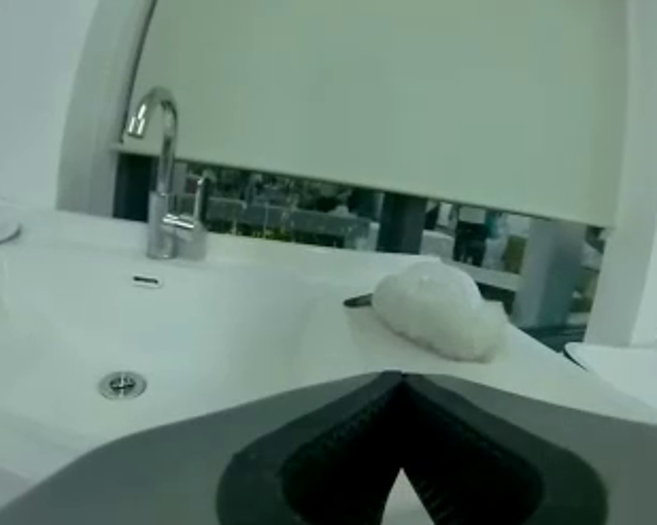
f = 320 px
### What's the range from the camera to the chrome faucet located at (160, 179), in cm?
48.9 cm or so.

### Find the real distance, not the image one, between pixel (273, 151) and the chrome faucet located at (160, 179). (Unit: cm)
Estimated: 29.6 cm.

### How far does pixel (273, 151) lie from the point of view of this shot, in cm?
Depth: 71.8 cm.

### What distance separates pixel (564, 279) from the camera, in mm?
Its depth is about 1213 mm.

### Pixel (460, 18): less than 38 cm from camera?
Nope.

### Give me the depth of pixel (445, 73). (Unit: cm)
69.2 cm from the camera.

